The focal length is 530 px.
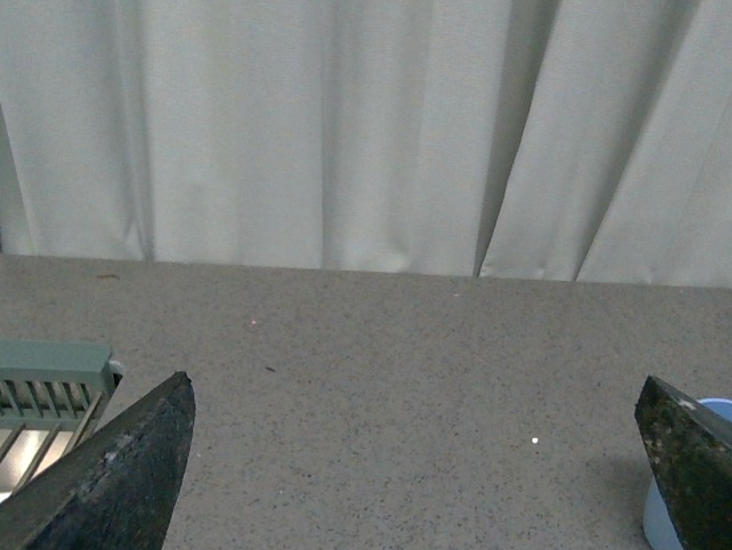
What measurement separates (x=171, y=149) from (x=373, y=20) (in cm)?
25.5

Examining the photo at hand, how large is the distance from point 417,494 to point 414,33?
0.420 meters

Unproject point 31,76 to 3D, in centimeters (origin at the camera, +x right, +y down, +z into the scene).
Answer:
(-34.4, -20.4, 54.7)

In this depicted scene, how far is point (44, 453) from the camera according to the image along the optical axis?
0.447 meters

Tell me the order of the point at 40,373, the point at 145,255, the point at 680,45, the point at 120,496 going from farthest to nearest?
the point at 145,255, the point at 680,45, the point at 40,373, the point at 120,496

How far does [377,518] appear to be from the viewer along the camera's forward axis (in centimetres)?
37.5

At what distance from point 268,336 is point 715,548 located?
1.610 feet

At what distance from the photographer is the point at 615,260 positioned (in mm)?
659

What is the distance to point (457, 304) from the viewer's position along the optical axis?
0.615 m

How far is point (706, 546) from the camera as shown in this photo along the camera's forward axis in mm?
80

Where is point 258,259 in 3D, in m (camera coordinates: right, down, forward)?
(-0.132, -0.019, 0.656)

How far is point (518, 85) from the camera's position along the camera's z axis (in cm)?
55.9

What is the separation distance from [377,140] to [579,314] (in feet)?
1.000

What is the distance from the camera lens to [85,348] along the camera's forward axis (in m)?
0.490

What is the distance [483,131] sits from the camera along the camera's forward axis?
563 millimetres

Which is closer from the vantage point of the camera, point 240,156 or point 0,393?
point 0,393

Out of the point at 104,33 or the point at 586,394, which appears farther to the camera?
the point at 104,33

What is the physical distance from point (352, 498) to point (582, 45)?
0.467 m

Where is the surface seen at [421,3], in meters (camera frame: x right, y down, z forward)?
(0.052, -0.257, 0.510)

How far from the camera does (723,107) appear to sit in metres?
0.555

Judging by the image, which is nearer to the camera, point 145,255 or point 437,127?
point 437,127

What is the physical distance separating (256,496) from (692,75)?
564 millimetres

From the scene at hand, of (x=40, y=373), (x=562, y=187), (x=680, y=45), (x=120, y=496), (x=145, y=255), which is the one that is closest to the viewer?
(x=120, y=496)
